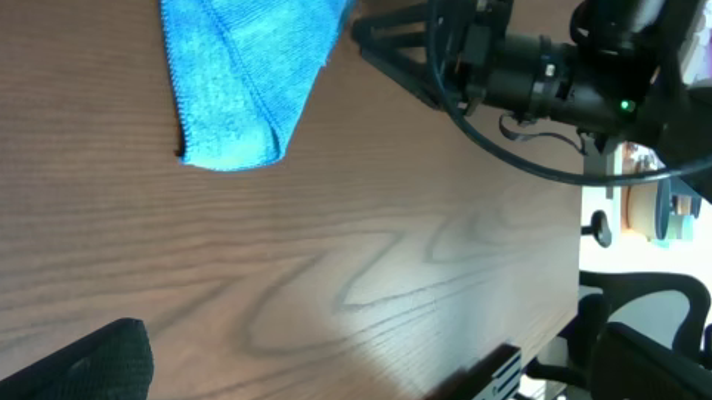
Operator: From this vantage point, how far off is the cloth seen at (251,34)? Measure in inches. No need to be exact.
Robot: 12 in
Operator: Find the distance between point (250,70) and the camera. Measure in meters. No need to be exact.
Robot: 0.30 m
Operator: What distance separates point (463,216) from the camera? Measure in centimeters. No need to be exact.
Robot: 56 cm
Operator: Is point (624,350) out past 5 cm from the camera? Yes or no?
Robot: Yes
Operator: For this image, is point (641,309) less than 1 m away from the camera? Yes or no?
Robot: No
